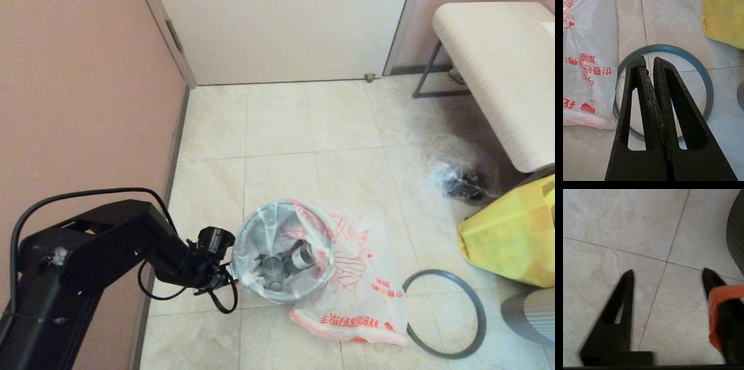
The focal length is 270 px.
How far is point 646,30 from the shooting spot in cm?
73.9

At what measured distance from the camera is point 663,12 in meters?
0.758

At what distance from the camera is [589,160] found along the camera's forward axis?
0.642 meters

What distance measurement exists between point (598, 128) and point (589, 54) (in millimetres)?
185

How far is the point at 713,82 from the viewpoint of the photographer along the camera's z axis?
72.3 centimetres

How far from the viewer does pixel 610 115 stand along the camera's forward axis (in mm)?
651

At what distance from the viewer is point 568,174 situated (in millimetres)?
630

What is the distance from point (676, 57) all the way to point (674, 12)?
0.135 meters

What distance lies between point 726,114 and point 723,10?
0.258 metres

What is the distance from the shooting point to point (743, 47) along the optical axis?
2.211ft

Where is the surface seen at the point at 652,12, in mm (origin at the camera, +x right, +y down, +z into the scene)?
(-5, -221, 755)

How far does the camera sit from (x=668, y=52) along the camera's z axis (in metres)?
0.726

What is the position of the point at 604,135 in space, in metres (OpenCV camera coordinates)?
(-0.122, 0.110, 0.659)

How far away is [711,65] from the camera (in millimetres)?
734

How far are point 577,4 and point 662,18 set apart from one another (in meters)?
0.235

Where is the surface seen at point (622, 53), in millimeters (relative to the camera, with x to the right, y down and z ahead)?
(-86, -98, 715)
